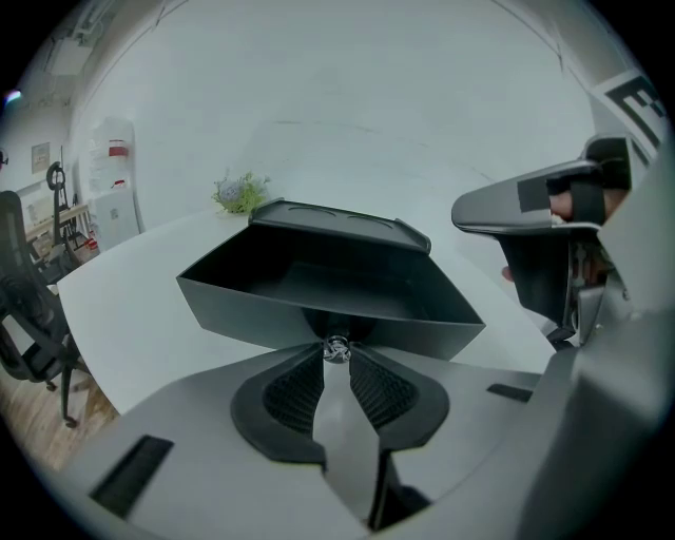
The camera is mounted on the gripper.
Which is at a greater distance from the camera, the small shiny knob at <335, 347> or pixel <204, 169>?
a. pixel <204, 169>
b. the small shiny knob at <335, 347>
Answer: a. pixel <204, 169>
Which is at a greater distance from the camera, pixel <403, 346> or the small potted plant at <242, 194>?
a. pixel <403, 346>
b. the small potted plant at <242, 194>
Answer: b. the small potted plant at <242, 194>
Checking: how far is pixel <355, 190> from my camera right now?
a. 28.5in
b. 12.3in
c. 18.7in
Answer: c. 18.7in
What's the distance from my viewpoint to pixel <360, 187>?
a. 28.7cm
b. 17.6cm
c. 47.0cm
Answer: c. 47.0cm
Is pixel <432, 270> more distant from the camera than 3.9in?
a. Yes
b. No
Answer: a. Yes
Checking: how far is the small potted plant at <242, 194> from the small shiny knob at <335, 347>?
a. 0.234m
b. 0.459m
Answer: b. 0.459m
